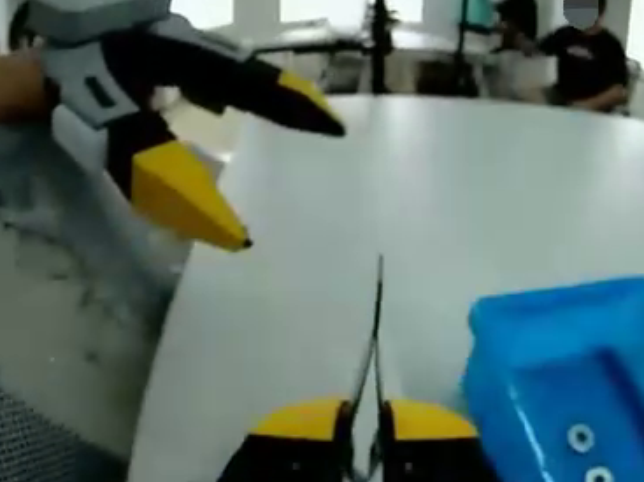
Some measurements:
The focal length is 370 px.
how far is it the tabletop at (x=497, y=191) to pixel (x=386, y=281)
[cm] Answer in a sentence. The distance separating the tabletop at (x=497, y=191) and pixel (x=386, y=281) is roughly 18.9 centimeters.
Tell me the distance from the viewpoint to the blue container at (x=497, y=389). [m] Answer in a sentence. In this image, the depth of the blue container at (x=497, y=389) is roughly 0.131 meters.
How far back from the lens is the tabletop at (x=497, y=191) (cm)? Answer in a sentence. The tabletop at (x=497, y=191) lies at roughly 35.6 centimeters from the camera.
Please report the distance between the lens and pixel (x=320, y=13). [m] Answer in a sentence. The camera is separated from pixel (x=320, y=13) by 3.494 meters.
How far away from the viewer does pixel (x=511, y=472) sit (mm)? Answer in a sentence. The distance between the lens and pixel (x=511, y=472) is 114 millimeters.
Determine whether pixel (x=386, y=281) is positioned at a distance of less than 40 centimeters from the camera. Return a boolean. True
